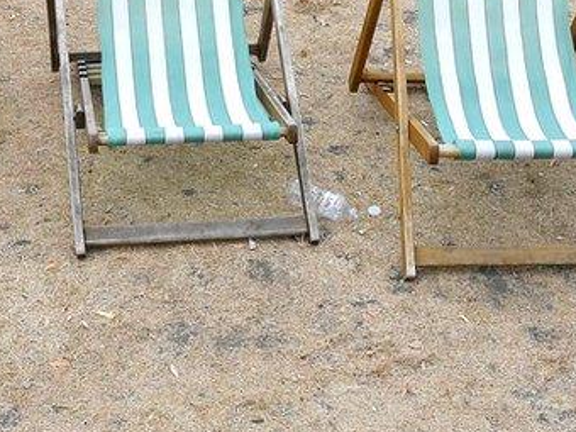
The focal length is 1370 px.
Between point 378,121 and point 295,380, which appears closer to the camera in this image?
point 295,380

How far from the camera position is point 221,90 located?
395 centimetres

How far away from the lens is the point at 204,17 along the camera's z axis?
13.4 feet

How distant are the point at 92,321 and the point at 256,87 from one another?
95cm

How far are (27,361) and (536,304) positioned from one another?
133 cm

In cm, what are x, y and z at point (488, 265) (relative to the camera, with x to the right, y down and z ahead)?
(55, 13, 372)

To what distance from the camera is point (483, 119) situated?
3878mm

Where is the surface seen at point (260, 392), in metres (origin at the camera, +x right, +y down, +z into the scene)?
(-0.07, 0.43, 3.32)

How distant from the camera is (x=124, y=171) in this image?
4.14m

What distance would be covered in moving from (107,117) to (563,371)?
1.40 m

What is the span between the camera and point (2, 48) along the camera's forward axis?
4733 mm

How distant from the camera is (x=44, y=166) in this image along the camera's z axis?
163 inches

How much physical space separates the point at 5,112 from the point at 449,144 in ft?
5.13

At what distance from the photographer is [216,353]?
344cm

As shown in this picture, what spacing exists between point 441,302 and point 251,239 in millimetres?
570

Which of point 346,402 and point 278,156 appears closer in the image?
point 346,402

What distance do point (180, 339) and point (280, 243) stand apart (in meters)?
0.50

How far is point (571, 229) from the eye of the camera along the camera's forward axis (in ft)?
13.0

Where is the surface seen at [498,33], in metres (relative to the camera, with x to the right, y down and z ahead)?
(0.63, -0.54, 4.06)

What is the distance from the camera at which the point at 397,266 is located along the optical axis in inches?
148
